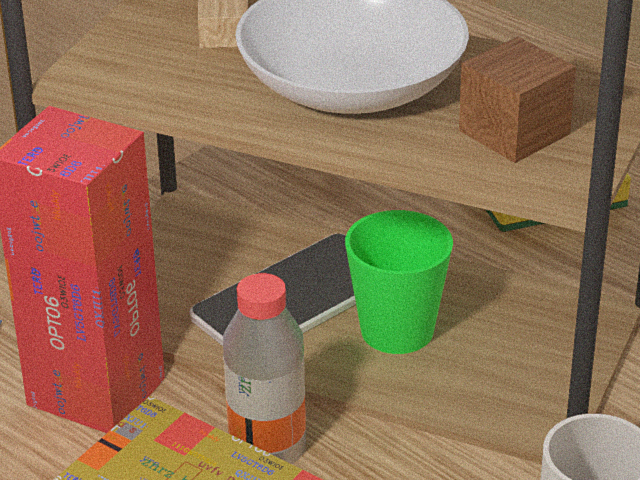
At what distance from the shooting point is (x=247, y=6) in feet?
3.879

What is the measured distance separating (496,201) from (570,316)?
0.800 ft

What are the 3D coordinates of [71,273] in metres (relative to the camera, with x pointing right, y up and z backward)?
(-0.157, -0.021, -1.093)

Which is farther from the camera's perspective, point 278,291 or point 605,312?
point 605,312

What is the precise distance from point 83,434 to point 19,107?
0.734ft

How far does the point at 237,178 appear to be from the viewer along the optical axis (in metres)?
1.411

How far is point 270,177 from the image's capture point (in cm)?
141.1

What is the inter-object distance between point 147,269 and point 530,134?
27.0cm

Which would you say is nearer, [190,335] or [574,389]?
[574,389]

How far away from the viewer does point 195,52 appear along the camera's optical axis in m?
1.179

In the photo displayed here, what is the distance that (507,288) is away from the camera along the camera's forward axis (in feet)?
4.196

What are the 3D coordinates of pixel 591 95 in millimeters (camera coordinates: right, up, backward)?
(177, 94, -1129)

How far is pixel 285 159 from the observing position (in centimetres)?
108.0

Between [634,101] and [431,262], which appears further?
[431,262]

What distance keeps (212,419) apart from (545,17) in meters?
1.789

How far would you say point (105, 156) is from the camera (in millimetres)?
1065

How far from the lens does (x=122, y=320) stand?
113.0cm
